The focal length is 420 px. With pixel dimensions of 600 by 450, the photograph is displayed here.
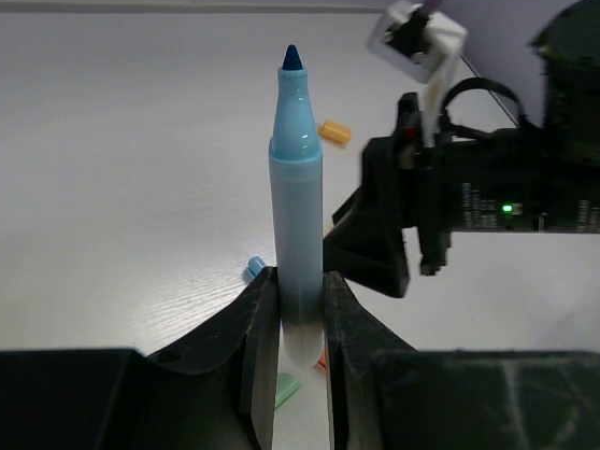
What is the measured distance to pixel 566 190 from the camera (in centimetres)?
20.5

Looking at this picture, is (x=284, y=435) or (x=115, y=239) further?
(x=115, y=239)

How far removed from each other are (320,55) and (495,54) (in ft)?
1.321

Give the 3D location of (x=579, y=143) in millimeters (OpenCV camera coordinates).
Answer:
(125, -37, 182)

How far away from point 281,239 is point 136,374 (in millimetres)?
87

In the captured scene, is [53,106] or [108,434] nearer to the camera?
[108,434]

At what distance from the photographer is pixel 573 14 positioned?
0.561 ft

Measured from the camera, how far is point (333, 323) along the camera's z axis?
94 millimetres

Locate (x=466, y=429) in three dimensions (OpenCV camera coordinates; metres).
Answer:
(0.012, 0.015, 0.030)

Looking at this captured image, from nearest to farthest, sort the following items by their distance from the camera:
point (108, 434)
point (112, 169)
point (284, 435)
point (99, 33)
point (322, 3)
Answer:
point (108, 434)
point (284, 435)
point (112, 169)
point (99, 33)
point (322, 3)

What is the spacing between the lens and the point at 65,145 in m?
0.443

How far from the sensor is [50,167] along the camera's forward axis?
426 millimetres

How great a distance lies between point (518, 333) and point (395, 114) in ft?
1.202

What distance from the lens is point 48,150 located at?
1.428ft

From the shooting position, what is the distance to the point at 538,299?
21.95 inches

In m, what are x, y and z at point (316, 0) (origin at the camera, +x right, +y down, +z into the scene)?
(0.031, -0.407, 0.766)

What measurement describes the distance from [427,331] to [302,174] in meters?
0.414

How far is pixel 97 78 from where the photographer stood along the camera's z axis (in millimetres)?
504

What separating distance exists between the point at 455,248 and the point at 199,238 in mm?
334

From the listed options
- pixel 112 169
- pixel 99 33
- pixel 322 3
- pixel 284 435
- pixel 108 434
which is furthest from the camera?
pixel 322 3

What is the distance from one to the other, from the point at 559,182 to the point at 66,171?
428mm

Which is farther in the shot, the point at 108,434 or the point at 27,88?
the point at 27,88

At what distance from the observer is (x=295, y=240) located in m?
0.120
